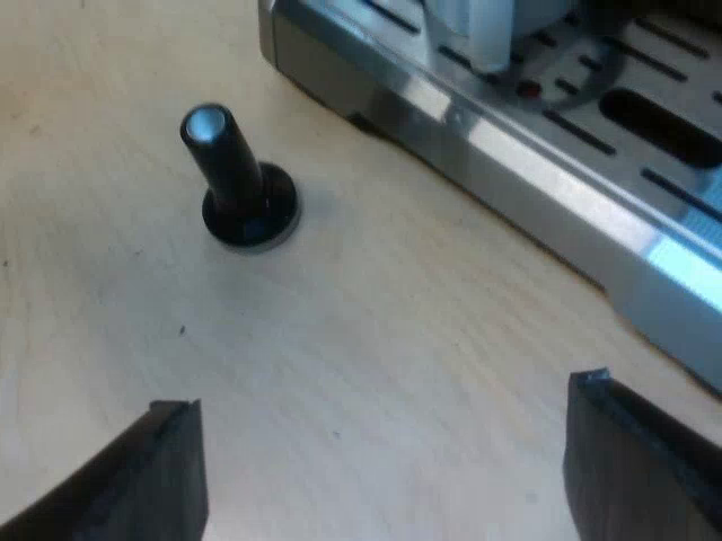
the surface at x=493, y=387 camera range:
30.1 cm
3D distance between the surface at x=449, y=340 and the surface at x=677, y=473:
23.3 cm
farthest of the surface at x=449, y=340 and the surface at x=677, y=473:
the surface at x=449, y=340
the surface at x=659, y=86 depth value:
29.2 cm
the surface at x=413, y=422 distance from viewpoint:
29.9 cm
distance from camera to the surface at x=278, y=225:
34.7 cm
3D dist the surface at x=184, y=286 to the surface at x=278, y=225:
5.7 cm
